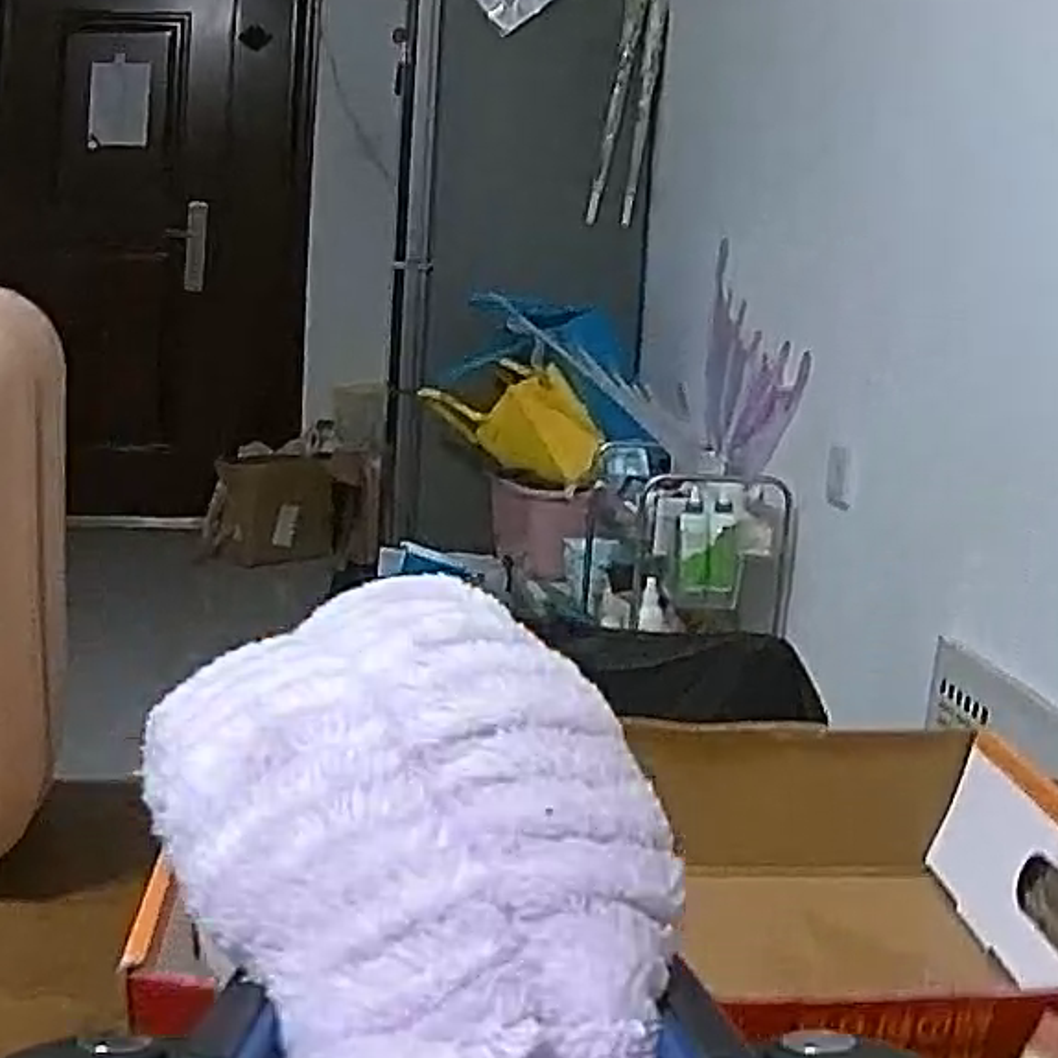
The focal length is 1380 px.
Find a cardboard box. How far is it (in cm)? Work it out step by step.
Location: (270, 515)
Edges: (209, 509), (334, 509)
Apparent size = 334 - 209 = 125 px
Physical size ~ 39.6 cm
Depth = focal length * physical size / apparent size = 1380 * 39.6 / 125 = 437.2 cm
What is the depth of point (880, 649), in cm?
182.8
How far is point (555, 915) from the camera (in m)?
0.135
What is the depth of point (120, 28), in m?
4.334
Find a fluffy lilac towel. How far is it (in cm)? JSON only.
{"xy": [411, 822], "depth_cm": 14.0}
